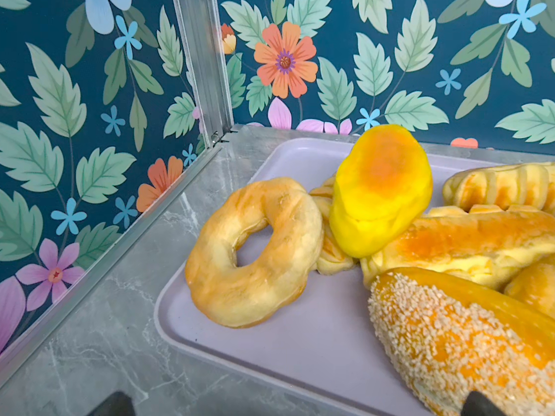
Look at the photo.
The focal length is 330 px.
Prompt: Work out how far the spot at (220,381) is from the camera's viewpoint. Report lengths in cm. Return JSON.
Response: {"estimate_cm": 19.6}

Prompt: Please tell me the depth of the spot at (363,107) as seen from the camera. Report lengths in cm. Return JSON.
Response: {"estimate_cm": 44.6}

Prompt: Please give distance of the spot at (363,107) from the spot at (399,117). Report lengths in cm. Return JSON.
Response: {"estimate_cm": 4.9}

Prompt: Report the point-to-point distance between the spot at (47,136) and the spot at (220,381). Report lengths in cm. Return JSON.
Response: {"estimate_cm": 25.0}

